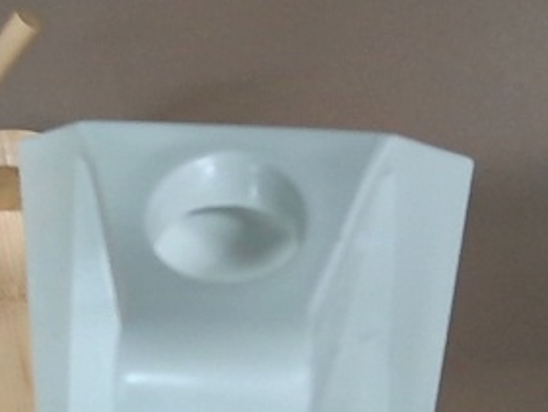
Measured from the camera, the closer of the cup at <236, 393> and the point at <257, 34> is the cup at <236, 393>.
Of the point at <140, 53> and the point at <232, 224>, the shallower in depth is the point at <232, 224>.
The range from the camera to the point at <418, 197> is 123 mm.
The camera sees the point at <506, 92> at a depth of 438 mm.
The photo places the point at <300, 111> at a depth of 433 mm.
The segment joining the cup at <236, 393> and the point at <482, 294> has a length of 372 mm.
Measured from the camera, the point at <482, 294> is 441 mm away.
